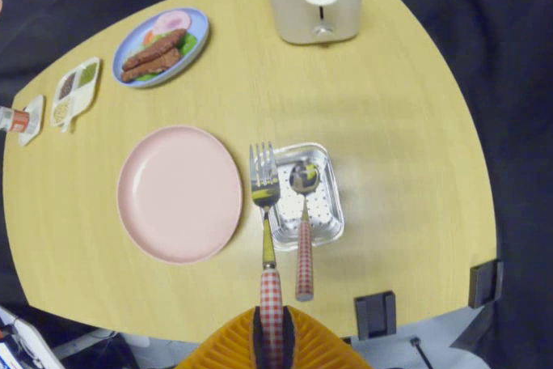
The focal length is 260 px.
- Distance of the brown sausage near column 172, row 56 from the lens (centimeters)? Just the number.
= 33.5
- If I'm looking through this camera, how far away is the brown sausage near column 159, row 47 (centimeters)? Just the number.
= 33.1
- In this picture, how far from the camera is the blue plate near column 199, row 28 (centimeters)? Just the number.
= 35.1
